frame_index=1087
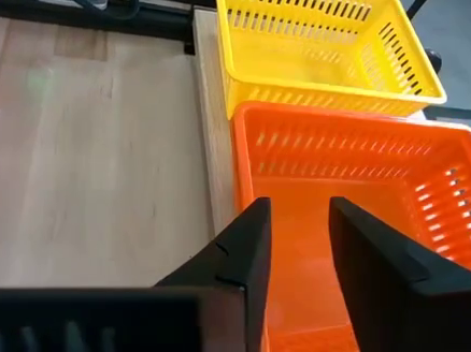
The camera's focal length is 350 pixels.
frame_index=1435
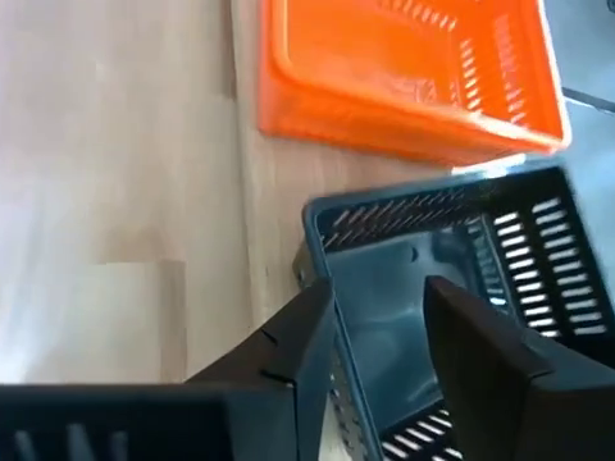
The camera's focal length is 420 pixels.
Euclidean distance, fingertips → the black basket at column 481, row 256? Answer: About 6.1 in.
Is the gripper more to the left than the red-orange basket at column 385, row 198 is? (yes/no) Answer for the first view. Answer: Yes.
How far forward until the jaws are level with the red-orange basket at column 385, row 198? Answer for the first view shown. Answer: About 5.5 in.
